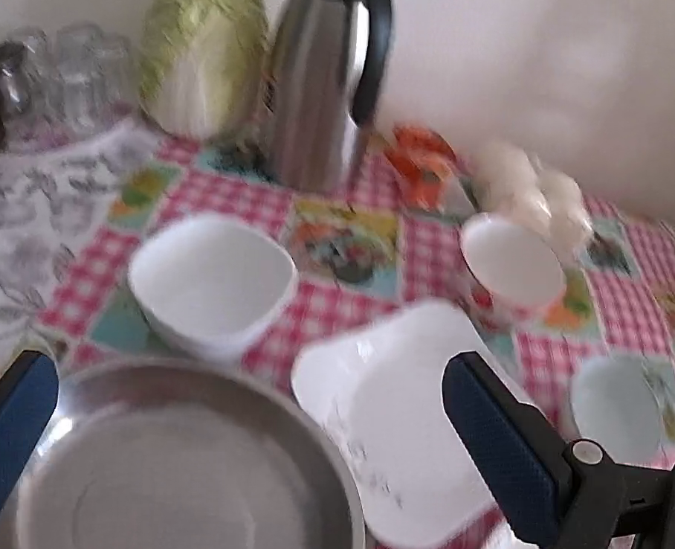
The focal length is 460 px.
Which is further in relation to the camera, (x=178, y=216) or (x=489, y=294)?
(x=178, y=216)

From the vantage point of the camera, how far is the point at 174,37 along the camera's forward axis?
396mm

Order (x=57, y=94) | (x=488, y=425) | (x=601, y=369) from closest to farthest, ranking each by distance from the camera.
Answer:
(x=488, y=425) < (x=601, y=369) < (x=57, y=94)

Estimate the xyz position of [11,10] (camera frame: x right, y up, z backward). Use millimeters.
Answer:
(-523, 434, -515)

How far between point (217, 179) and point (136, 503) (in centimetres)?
34.8

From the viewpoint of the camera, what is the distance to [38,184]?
1.354ft

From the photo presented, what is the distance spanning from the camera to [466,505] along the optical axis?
0.277m

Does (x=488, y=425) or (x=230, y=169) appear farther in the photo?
(x=230, y=169)

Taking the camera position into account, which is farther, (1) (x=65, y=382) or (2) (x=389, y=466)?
(2) (x=389, y=466)

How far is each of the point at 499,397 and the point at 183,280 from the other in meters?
0.314

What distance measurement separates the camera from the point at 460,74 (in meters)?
0.584

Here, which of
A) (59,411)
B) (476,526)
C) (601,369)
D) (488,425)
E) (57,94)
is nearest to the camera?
(488,425)

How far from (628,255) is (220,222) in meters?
0.563

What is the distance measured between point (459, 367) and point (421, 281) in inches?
13.24

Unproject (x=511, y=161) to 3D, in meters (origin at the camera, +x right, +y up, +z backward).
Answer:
(0.212, 0.126, -0.507)

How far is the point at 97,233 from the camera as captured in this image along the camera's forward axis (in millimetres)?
388

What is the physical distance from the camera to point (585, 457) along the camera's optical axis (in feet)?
0.236

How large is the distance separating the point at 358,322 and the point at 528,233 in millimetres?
200

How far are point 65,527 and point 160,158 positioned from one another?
407 mm

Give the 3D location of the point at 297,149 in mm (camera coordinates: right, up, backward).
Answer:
(-40, 131, -466)

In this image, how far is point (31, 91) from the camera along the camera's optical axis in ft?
1.495

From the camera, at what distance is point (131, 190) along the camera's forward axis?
17.23 inches

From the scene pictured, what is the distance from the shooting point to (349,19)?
376 millimetres
